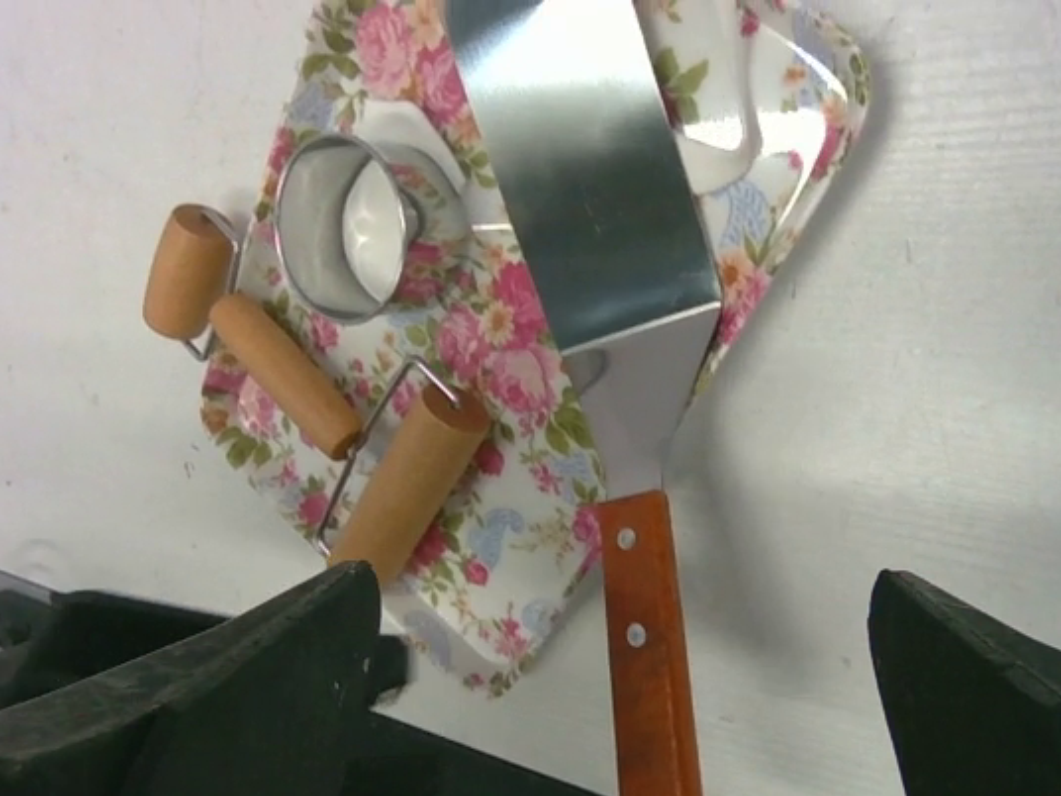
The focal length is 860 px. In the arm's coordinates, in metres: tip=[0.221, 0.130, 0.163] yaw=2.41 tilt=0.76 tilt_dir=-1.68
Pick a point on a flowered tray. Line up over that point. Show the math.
Flowered tray: at (507, 549)
Where the gripper would land: (859, 413)
Gap right in the picture ≈ -0.144 m
Gap up in the picture ≈ -0.073 m
Picture right, in the arm's axes = (cos(yaw), sin(yaw)) = (cos(2.41), sin(2.41)) = (-0.744, 0.668)
Picture up, in the arm's axes = (-sin(yaw), cos(yaw)) = (-0.668, -0.744)
Move = gap right · picture right + gap up · picture up = -0.144 · (-0.744, 0.668) + (-0.073) · (-0.668, -0.744) = (0.156, -0.042) m
Target = tip + move = (0.221, 0.130) + (0.156, -0.042) = (0.377, 0.088) m
Distance to move = √(0.156² + (-0.042)²) = 0.162 m
Lined up before the move (within 0.02 m)? 0.162 ≥ 0.02, so no
